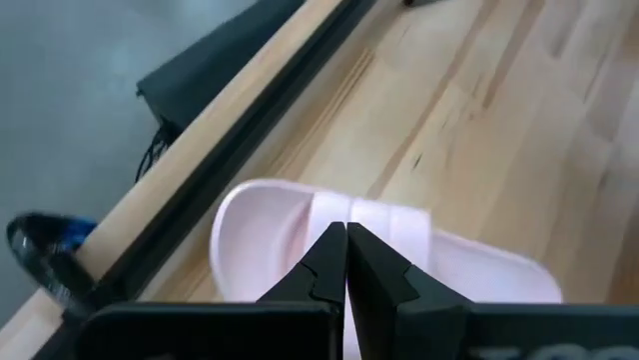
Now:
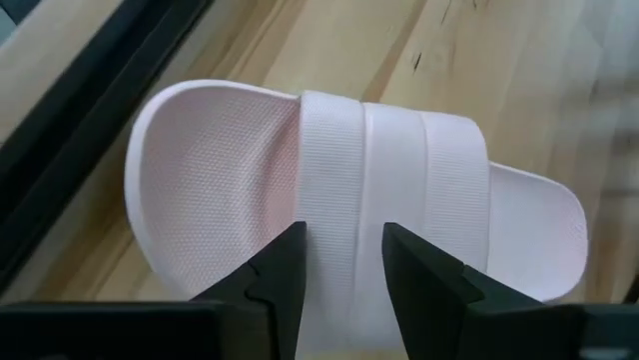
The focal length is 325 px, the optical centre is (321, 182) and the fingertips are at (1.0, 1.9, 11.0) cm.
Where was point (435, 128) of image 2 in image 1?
[397, 216]
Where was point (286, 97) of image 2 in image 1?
[307, 192]
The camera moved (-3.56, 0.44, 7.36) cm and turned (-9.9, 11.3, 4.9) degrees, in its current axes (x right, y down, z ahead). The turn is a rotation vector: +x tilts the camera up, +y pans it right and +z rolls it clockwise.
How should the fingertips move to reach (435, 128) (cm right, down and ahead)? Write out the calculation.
Same point in image 1: (397, 216)
Lens distortion: small
With the camera's turn undone = (397, 216) rotated by (9.9, -11.3, -4.9) degrees = (332, 156)
Disparity in x = 332 - 435 = -103 px
Pixels from centre = 332 - 321 = 11 px
Depth = (focal length × move right - pixels from centre × move ahead) / disparity = (325 × (-3.56) - 11 × 7.36) / (-103) = (-1157 - 80.96) / (-103) = -1237.96 / (-103) = 12.0 cm
Right of the camera = (x - centre x) × depth / focal length = (435 - 321) × 12.0 / 325 = 4.2 cm
Down from the camera = (y - centre y) × depth / focal length = (128 - 182) × 12.0 / 325 = -2.0 cm
Offset = (right, down, depth) - fingertips = (4.2, -2.0, 12.0) - (1.0, 1.9, 11.0) = (3.2, -3.9, 1.0) cm
Between the fingers? no
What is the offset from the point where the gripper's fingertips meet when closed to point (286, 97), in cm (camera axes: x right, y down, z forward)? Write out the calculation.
Same point in image 1: (307, 192)
Lens distortion: small
With the camera's turn undone = (307, 192) rotated by (9.9, -11.3, -4.9) degrees = (239, 139)
Disparity in x = 239 - 286 = -47 px
Pixels from centre = 239 - 321 = -82 px
Depth = (focal length × move right - pixels from centre × move ahead) / disparity = (325 × (-3.56) - (-82) × 7.36) / (-47) = (-1157 - (-603.52)) / (-47) = -553.48 / (-47) = 11.8 cm
Right of the camera = (x - centre x) × depth / focal length = (286 - 321) × 11.8 / 325 = -1.3 cm
Down from the camera = (y - centre y) × depth / focal length = (97 - 182) × 11.8 / 325 = -3.1 cm
Offset = (right, down, depth) - fingertips = (-1.3, -3.1, 11.8) - (1.0, 1.9, 11.0) = (-2.3, -5.0, 0.8) cm
Between the fingers? no
